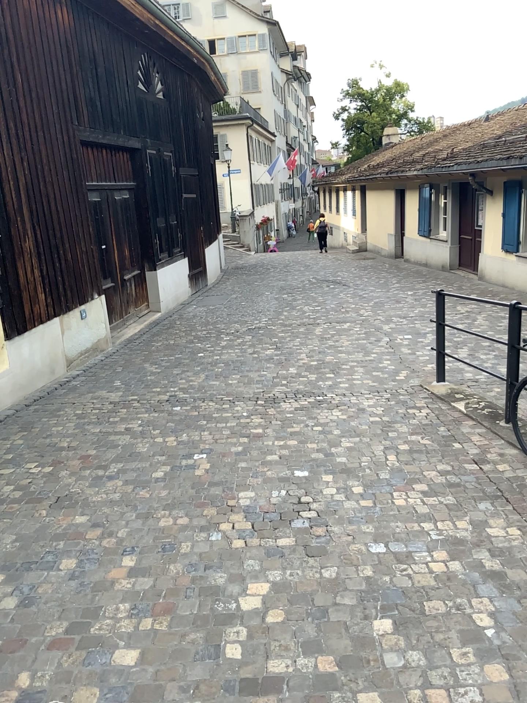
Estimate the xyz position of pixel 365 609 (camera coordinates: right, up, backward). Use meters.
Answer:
(0.44, -1.14, -2.51)

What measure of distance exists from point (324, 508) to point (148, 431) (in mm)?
2033

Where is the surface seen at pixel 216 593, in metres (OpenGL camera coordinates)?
(-0.21, -1.15, -2.69)

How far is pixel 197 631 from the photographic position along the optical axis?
2438 mm

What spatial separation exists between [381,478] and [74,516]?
195cm

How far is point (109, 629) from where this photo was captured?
248 centimetres

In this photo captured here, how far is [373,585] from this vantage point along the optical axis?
8.82 feet

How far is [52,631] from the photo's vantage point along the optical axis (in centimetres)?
248

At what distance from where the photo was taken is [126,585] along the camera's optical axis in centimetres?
281

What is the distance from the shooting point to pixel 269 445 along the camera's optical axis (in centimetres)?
453

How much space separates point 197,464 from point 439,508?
1718 mm

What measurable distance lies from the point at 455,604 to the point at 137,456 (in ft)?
8.68

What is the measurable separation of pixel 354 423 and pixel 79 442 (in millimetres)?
2281

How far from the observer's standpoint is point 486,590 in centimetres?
260

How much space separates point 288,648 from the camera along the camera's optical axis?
7.56ft

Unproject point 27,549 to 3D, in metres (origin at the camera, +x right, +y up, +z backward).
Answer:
(-1.28, -1.12, -3.19)

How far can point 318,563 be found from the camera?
290 cm
